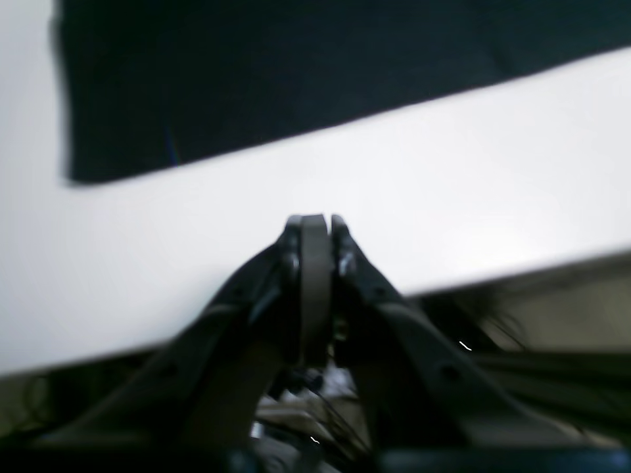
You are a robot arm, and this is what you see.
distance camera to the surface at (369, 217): 7.1 inches
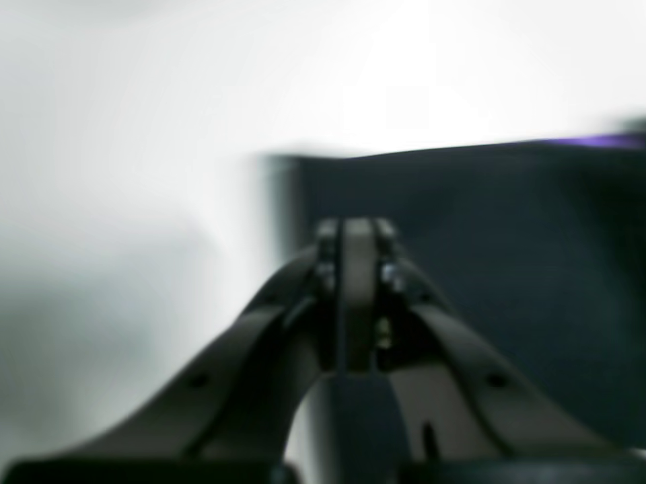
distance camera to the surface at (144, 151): 8.5 inches
